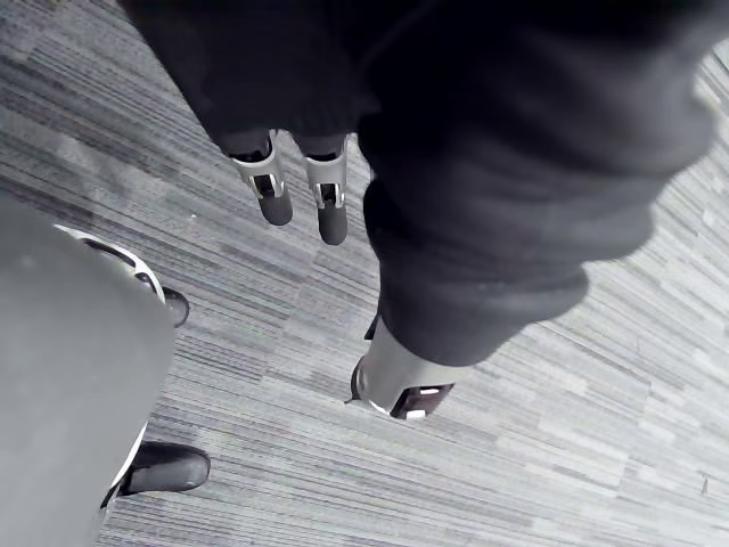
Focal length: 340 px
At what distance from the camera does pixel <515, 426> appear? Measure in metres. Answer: I'd estimate 0.754 metres.
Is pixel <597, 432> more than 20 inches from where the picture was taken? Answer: Yep.
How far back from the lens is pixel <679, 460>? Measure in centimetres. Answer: Close to 95.0 centimetres.
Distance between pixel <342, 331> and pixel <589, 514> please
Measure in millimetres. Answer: About 801 millimetres, straight-line.
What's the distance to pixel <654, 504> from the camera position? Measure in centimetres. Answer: Roughly 92.8 centimetres.
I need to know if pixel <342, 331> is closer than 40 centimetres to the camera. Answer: Nope.
